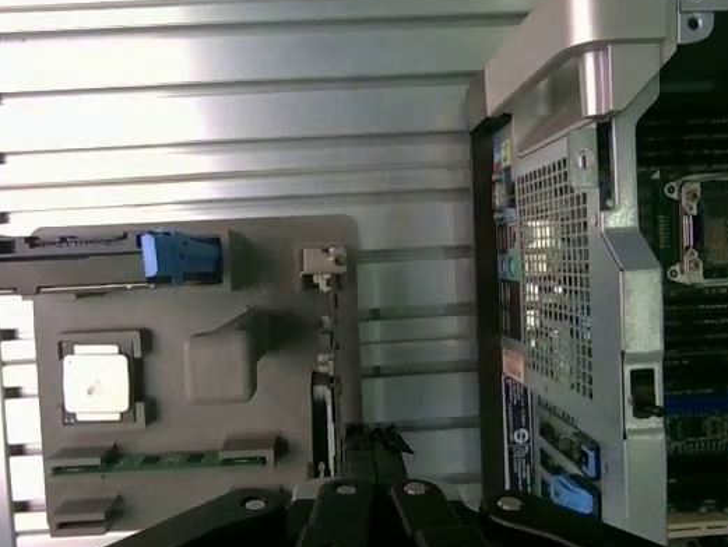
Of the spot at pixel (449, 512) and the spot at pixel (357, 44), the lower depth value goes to the spot at pixel (449, 512).
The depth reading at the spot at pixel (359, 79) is 15 inches.
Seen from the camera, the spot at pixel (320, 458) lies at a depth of 12 inches.
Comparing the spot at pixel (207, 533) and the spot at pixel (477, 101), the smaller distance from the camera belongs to the spot at pixel (207, 533).
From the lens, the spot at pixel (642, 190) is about 15 inches away.
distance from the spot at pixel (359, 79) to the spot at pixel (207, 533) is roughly 13 inches
